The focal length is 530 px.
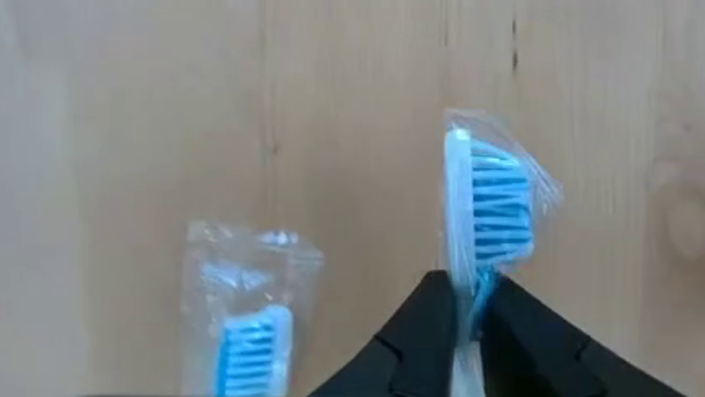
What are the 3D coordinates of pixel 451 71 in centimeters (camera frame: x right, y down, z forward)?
(2.3, -3.0, 12.1)

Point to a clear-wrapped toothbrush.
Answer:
(490, 206)

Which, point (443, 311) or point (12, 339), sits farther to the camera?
point (12, 339)

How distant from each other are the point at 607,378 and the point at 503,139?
71mm

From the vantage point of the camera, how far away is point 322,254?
0.131 meters

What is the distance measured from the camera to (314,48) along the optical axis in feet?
0.409

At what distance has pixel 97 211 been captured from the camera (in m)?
0.137

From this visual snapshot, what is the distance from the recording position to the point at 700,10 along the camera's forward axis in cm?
11.2

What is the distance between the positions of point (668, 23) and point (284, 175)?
0.315 feet

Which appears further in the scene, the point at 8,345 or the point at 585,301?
the point at 8,345

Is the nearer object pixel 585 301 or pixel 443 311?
pixel 443 311

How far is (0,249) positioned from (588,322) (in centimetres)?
14.8

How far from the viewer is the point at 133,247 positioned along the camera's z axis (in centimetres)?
13.7

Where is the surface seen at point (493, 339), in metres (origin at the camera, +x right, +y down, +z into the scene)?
(0.023, 0.023, 0.084)

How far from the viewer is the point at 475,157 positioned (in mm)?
117

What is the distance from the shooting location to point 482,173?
0.117 meters

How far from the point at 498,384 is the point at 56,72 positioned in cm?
12.2

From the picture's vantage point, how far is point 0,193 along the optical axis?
0.458 feet
